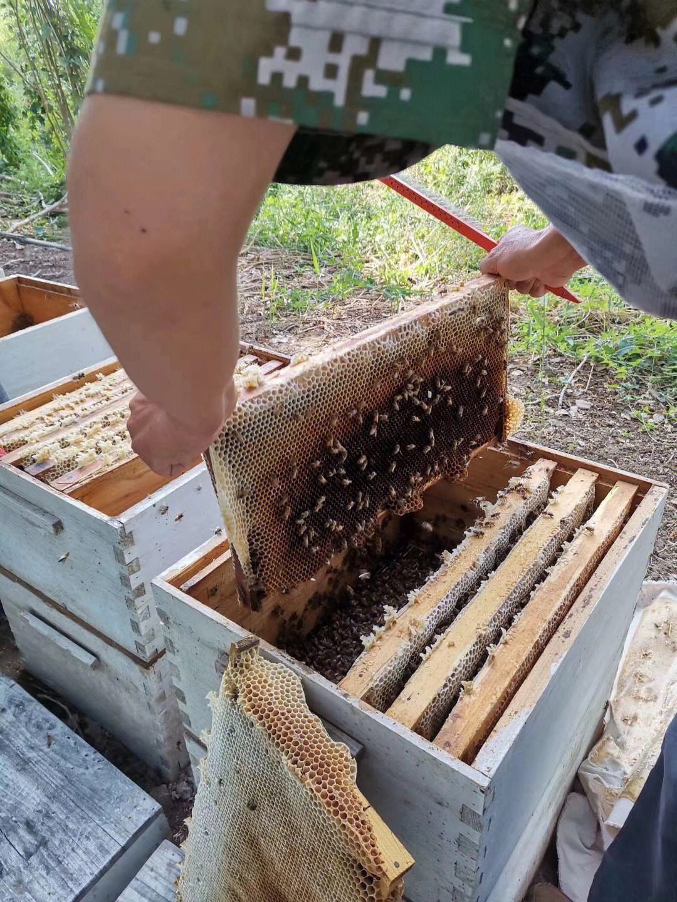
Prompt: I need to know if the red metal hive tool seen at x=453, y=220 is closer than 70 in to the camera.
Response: yes

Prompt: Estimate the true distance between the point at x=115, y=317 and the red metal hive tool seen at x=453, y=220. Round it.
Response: around 25 in

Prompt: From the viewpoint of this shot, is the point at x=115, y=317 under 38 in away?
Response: yes

